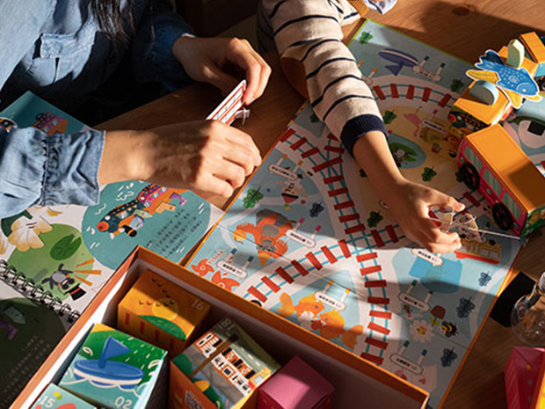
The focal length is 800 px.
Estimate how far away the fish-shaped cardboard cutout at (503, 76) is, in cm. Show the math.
Opposite edges: (479, 60), (538, 100)
Actual size ≈ 10.5 cm
Size in pixels = sqrt((538 - 479)^2 + (100 - 60)^2) = 71 px
Distance = focal length * actual size / size in pixels = 800 * 10.5 / 71 = 118.3 cm
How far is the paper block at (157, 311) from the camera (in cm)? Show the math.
Opposite edges: (125, 294), (194, 332)
Actual size ≈ 7.9 cm
Size in pixels = sqrt((194 - 125)^2 + (332 - 294)^2) = 79 px
Distance = focal length * actual size / size in pixels = 800 * 7.9 / 79 = 80.0 cm
